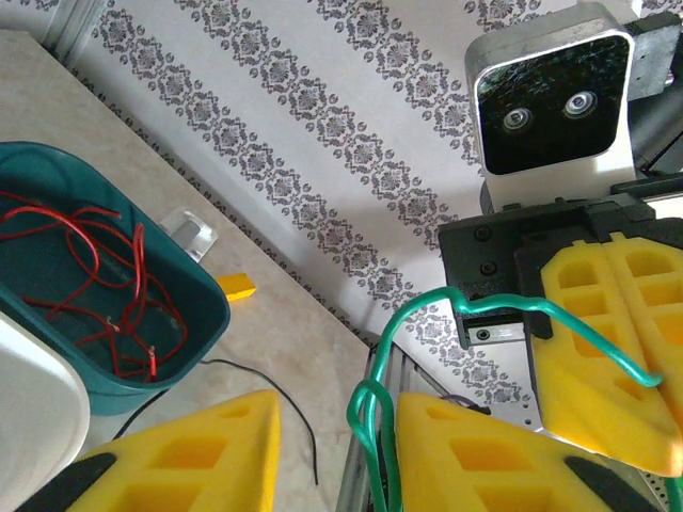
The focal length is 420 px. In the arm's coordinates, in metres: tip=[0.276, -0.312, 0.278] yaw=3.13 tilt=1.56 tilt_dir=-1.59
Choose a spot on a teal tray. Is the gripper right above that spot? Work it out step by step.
Teal tray: at (208, 321)
Going straight down, the gripper lands: below the image
Gap right in the image: about 0.014 m
Gap up in the image: about 0.269 m
Image right, in the arm's axes = (cos(yaw), sin(yaw)) = (cos(3.13), sin(3.13)) = (-1.000, 0.012)
Image up, in the arm's axes = (-sin(yaw), cos(yaw)) = (-0.012, -1.000)
Move = gap right * image right + gap up * image up = 0.014 * (-1.000, 0.012) + 0.269 * (-0.012, -1.000) = (-0.017, -0.269) m
Target = tip + move = (0.276, -0.312) + (-0.017, -0.269) = (0.259, -0.581) m
Distance to move = sqrt((-0.017)^2 + (-0.269)^2) = 0.270 m
Lined up (within 0.02 m)? 0.270 >= 0.02, so no
